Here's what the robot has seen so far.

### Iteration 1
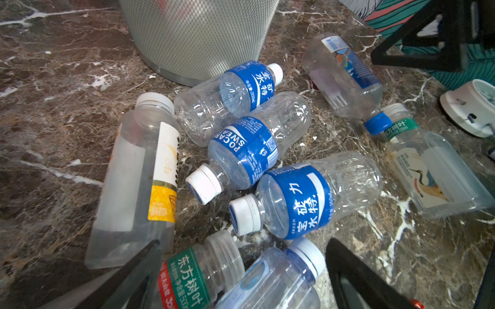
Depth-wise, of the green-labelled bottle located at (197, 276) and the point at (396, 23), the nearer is the green-labelled bottle located at (197, 276).

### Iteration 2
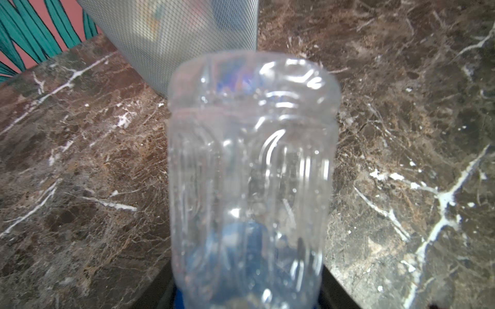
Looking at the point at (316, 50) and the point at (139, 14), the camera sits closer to the point at (139, 14).
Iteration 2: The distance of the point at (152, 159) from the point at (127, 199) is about 0.06 meters.
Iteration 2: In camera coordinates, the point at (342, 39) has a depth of 0.31 meters.

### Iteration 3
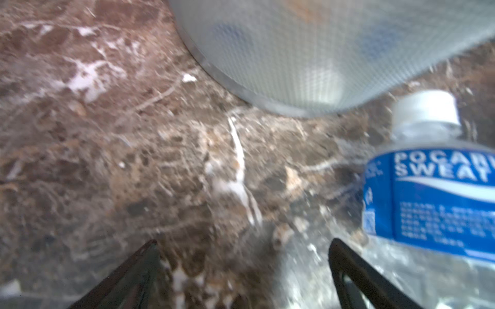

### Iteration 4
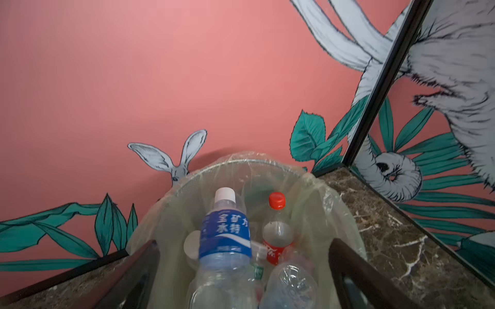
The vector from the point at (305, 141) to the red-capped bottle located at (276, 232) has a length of 0.36 meters.
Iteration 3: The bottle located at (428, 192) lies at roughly 0.09 meters from the camera.
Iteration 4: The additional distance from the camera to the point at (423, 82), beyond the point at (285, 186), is 0.17 meters.
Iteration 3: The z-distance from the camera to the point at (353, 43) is 0.07 meters.
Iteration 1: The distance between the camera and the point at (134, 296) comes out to 0.08 meters.
